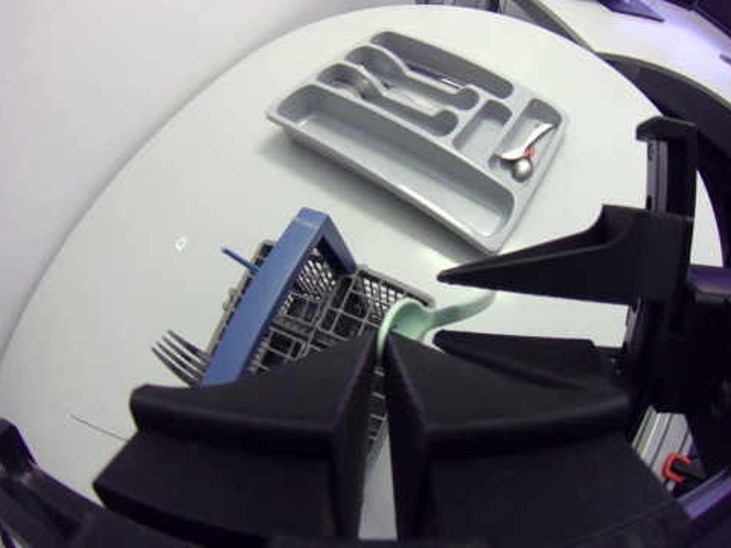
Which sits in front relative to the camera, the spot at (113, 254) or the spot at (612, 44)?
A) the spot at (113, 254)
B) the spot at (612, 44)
A
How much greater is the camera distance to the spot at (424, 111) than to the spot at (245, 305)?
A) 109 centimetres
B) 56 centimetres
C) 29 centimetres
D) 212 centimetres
C
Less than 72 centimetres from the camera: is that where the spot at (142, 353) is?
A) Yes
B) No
A
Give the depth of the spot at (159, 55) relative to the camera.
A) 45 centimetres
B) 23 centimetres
A
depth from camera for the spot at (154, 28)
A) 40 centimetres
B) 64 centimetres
A
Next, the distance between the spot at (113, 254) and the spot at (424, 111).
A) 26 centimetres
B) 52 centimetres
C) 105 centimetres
B
